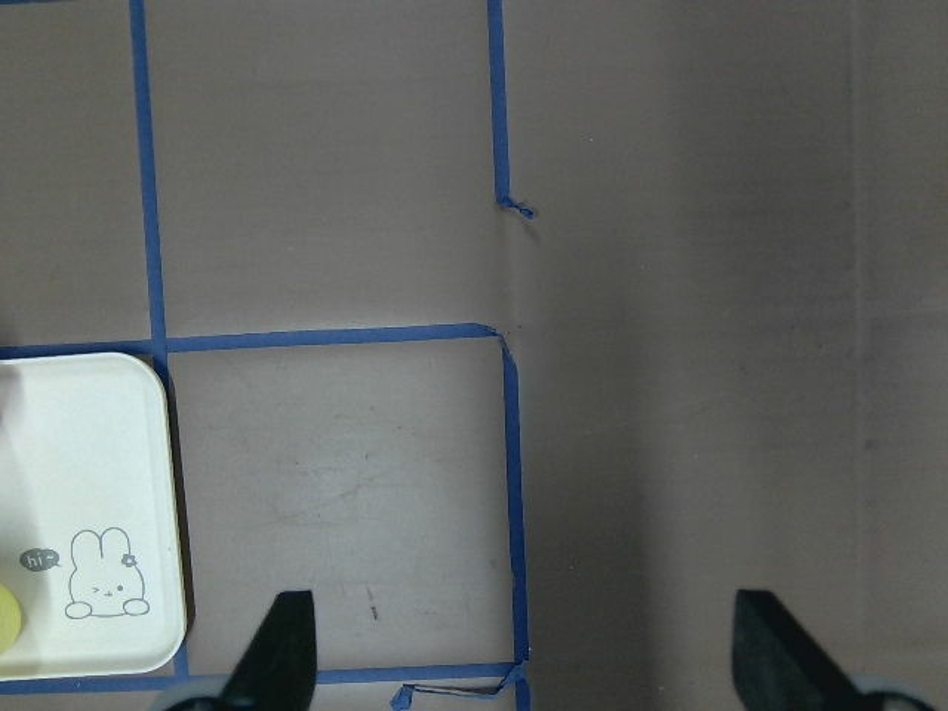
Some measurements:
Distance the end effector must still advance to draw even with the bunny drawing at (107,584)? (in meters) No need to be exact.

About 0.30 m.

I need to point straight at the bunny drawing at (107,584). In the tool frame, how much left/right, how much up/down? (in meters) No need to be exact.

Aligning the claw with the bunny drawing at (107,584) in the end effector's frame takes 0.27 m left and 0.14 m down.

